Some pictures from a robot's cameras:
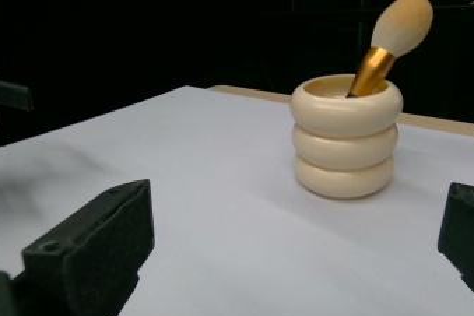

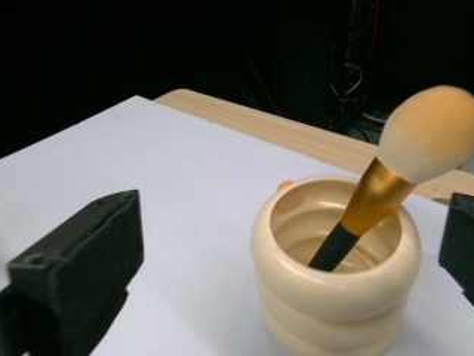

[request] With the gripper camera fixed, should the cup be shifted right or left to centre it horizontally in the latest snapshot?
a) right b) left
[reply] b) left
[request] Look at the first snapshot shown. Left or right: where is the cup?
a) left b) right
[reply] b) right
